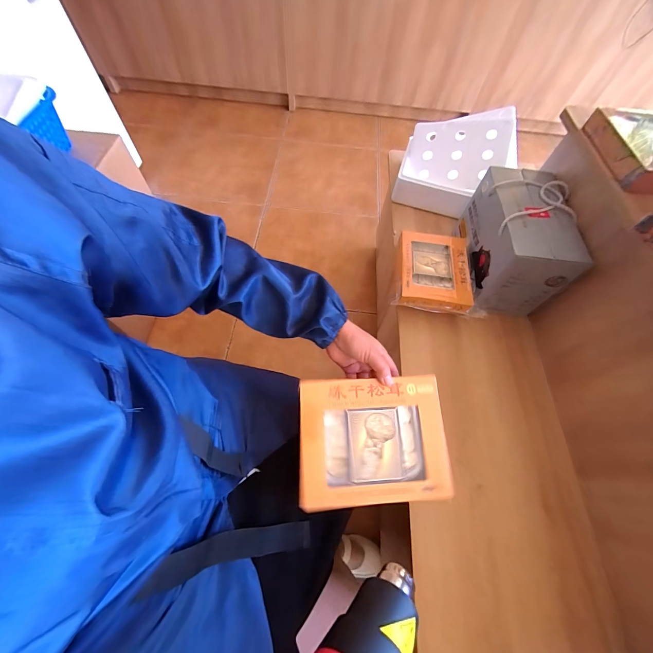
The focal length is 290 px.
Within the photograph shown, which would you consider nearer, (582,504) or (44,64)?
(582,504)

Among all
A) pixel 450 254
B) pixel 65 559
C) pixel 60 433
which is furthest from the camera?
pixel 450 254

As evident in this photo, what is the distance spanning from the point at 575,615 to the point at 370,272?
1.08 metres

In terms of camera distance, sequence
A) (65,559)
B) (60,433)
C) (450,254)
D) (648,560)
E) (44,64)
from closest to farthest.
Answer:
(65,559) → (60,433) → (648,560) → (450,254) → (44,64)

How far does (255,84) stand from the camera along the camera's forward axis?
5.997 ft

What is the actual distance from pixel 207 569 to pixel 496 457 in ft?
1.65

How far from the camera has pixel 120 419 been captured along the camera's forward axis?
18.9cm

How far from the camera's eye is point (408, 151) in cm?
84.3

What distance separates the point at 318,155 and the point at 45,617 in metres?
1.81

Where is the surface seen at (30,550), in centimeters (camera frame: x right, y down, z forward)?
(-13.7, 10.4, 13.4)

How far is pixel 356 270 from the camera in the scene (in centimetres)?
127.1

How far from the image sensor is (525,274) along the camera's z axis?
578 mm

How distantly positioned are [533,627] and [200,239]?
0.74 m

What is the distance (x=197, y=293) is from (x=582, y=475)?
28.38 inches

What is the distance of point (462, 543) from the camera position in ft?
1.64

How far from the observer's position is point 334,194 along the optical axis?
59.04 inches

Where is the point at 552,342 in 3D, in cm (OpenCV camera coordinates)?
(50.1, 3.6, 63.7)

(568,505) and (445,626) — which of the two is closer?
(445,626)

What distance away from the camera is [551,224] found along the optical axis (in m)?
0.59

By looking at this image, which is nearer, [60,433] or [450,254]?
[60,433]

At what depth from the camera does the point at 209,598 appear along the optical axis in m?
0.34

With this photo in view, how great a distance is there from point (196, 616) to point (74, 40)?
1768 millimetres

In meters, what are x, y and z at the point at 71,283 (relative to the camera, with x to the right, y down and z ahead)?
(-0.157, -0.026, 0.178)
